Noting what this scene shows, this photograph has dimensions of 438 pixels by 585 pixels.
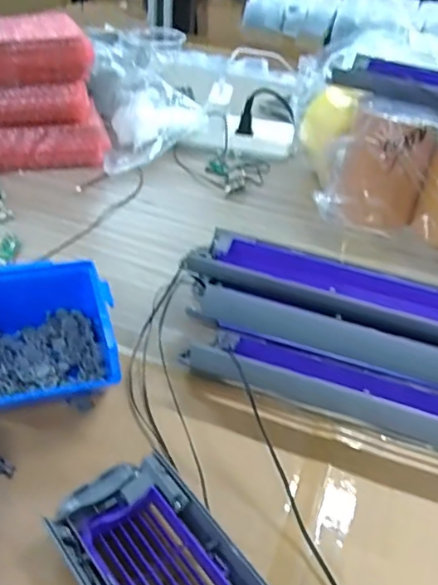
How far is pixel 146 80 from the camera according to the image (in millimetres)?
859

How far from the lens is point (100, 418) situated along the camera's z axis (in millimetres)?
413

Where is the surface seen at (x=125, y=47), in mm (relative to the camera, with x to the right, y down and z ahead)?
(-151, -392, 902)

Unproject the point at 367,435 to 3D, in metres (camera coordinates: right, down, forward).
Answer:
(0.116, 0.112, 0.417)

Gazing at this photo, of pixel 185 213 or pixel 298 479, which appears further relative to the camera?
pixel 185 213

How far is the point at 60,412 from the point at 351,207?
1.515ft

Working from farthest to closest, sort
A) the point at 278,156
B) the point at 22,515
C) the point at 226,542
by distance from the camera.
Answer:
the point at 278,156
the point at 22,515
the point at 226,542

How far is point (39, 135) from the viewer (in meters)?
0.73

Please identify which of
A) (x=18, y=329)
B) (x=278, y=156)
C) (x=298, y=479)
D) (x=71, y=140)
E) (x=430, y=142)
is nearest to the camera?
(x=298, y=479)

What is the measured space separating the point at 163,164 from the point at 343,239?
0.935 ft

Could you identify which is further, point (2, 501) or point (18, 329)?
point (18, 329)

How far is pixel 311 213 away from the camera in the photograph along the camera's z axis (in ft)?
2.39

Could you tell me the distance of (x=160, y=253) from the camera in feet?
2.08

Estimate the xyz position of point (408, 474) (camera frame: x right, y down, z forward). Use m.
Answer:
(0.141, 0.135, 0.396)

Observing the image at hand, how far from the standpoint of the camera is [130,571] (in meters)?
0.31

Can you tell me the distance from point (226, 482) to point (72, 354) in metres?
0.17

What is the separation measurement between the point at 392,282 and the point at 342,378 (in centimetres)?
11.5

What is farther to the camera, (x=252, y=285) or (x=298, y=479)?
(x=252, y=285)

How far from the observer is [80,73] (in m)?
0.72

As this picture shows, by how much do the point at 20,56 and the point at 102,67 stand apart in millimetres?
202

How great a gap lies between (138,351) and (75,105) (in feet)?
1.39

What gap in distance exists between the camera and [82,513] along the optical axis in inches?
13.14

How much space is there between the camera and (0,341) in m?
0.46
